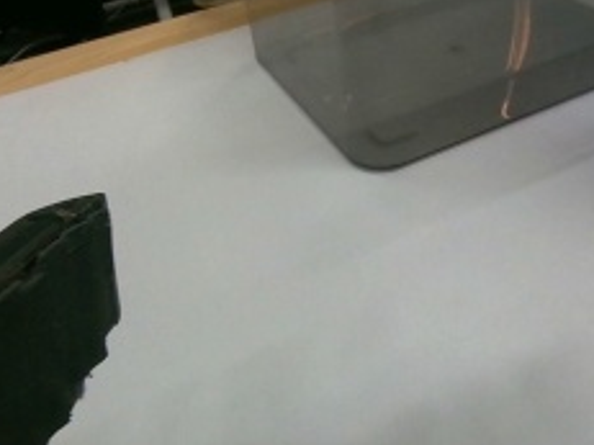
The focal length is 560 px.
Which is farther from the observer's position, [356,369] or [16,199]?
[16,199]

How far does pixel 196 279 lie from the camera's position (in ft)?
0.80

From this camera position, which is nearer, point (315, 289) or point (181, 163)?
point (315, 289)

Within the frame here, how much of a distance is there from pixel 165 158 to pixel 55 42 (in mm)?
1568

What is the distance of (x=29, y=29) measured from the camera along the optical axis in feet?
5.31

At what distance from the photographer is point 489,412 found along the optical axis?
0.604 ft

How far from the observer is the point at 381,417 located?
0.618ft

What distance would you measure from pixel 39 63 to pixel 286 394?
0.38 metres

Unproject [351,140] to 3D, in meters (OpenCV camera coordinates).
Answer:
(0.027, -0.041, 0.273)

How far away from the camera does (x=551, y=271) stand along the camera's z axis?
0.22 metres

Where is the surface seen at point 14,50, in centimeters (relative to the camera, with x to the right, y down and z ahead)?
(-82.5, -50.6, 165.4)

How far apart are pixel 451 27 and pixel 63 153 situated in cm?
22.4

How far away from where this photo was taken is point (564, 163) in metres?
0.27

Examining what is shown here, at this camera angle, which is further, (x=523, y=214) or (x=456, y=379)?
(x=523, y=214)

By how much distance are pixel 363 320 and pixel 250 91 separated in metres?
0.19

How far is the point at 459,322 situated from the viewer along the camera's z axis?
21.0 centimetres

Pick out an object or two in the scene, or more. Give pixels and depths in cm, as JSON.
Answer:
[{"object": "box", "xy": [477, 34], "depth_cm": 24.6}]

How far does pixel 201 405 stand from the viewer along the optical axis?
20.1 cm
